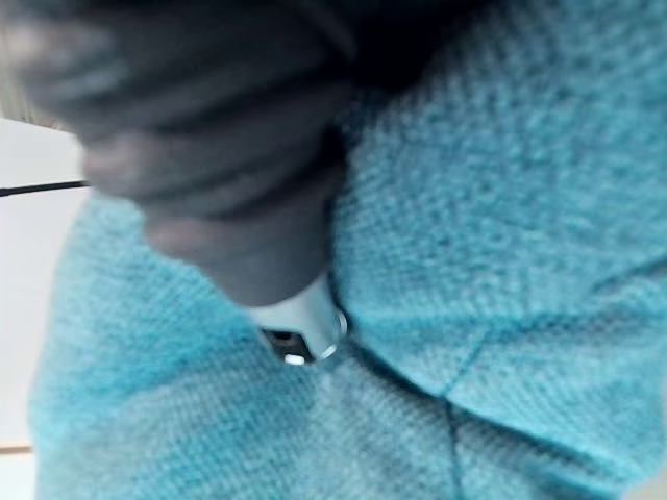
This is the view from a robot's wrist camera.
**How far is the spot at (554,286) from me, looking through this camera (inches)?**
2.7

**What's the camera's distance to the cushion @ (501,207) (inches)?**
2.5

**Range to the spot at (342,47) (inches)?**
2.4

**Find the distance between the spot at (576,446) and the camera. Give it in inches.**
3.3

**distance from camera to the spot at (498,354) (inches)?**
3.0

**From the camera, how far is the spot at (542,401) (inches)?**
3.0

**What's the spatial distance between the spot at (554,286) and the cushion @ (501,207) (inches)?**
0.9

